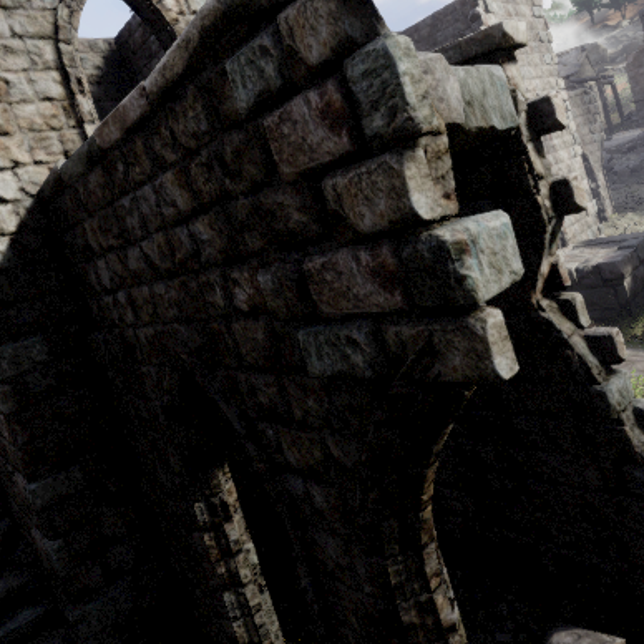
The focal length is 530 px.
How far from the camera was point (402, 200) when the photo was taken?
8.02ft

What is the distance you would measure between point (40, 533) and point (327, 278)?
6.29m

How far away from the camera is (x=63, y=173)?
5.62 metres

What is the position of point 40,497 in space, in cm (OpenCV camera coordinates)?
(-336, 202, 667)

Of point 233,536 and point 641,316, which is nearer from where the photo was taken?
point 233,536

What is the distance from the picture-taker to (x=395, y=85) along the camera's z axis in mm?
2242

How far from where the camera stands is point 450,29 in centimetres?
1949

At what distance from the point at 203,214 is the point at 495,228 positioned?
2.22 metres

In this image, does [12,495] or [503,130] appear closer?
[503,130]

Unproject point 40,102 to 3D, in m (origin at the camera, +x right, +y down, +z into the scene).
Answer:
(-3.72, -2.94, 6.67)

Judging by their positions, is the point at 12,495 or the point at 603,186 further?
the point at 603,186

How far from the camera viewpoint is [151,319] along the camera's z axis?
206 inches

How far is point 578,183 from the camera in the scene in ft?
17.3

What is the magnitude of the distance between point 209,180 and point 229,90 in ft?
2.31

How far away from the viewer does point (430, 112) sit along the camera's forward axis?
7.59 ft

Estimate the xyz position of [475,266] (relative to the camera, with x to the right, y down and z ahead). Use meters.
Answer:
(0.69, -0.27, 2.38)

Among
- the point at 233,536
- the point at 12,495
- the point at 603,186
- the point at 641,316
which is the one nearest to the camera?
the point at 233,536

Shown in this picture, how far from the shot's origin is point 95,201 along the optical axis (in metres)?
5.32

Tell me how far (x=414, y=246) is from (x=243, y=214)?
145 cm

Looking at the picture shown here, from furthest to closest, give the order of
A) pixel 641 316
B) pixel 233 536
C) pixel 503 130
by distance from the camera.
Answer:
pixel 641 316
pixel 233 536
pixel 503 130

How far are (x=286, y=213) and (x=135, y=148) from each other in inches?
76.6

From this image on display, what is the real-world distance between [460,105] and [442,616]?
3.22 meters

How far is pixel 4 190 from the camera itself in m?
6.42
